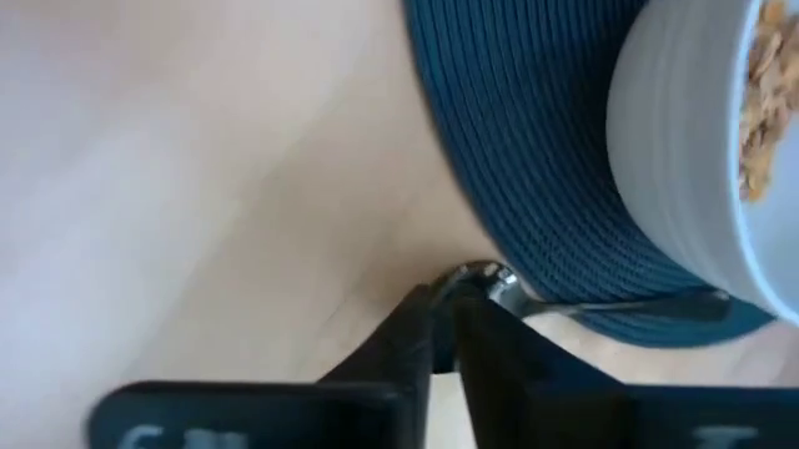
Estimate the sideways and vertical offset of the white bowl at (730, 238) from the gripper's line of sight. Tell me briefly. Move 0.081 m right and 0.015 m up.
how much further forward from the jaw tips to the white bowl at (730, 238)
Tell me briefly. Around 0.008 m forward.
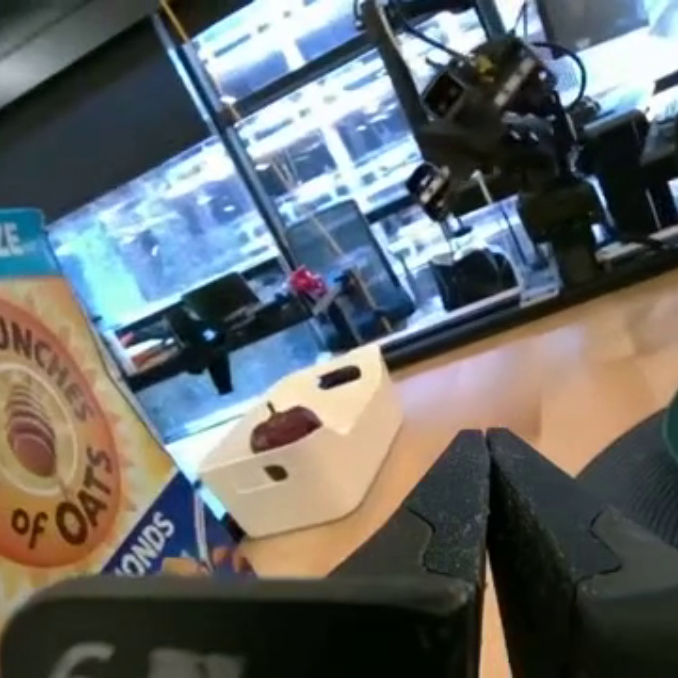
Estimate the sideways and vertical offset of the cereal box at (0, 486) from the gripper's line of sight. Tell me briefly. Move 0.206 m left and 0.101 m down.
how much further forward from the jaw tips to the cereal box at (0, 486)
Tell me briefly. Around 0.142 m forward.
